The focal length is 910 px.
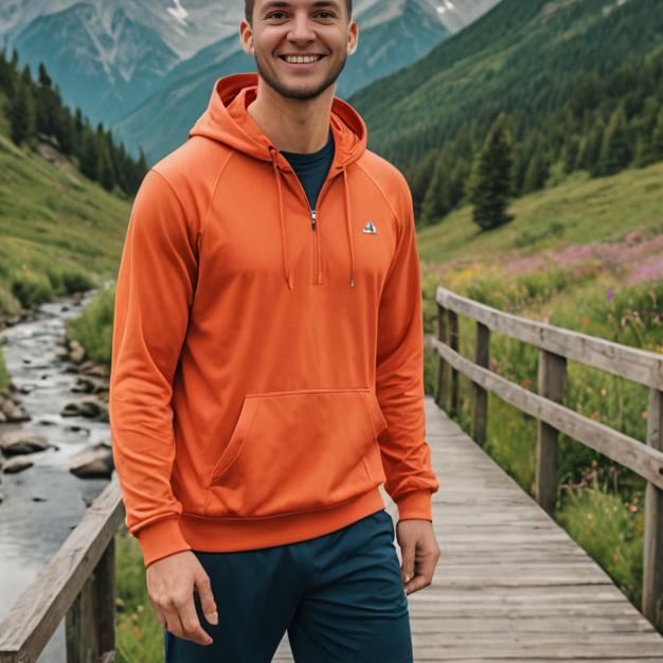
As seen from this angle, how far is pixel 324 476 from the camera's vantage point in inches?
78.2

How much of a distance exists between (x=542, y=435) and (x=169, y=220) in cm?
502

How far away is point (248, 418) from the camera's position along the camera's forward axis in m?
1.92

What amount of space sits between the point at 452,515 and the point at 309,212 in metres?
4.73

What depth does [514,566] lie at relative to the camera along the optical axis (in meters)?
5.28

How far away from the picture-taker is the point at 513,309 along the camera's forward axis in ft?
41.7

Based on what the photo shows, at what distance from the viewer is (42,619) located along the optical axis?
243 cm

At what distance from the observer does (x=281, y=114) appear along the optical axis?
206 centimetres

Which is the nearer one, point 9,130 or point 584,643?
point 584,643

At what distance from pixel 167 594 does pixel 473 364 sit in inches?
274

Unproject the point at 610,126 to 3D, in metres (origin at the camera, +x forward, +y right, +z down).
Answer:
(74.38, 21.97, -16.06)

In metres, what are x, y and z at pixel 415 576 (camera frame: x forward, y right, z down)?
(2.28, 0.21, 0.62)

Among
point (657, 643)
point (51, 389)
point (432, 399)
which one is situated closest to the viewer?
point (657, 643)

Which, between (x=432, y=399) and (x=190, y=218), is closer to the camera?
(x=190, y=218)

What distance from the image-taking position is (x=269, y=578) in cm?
194

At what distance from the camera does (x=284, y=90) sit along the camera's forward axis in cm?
200

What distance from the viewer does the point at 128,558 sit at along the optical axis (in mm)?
6724

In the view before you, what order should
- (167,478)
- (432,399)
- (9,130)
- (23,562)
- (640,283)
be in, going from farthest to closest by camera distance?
(9,130) > (432,399) > (640,283) > (23,562) > (167,478)

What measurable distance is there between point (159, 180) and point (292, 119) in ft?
1.13

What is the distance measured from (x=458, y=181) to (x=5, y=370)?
70036mm

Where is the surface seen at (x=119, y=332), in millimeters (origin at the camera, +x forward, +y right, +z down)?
(1986, -466, 2)

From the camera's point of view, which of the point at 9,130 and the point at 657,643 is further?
the point at 9,130

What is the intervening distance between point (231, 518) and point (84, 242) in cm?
4961
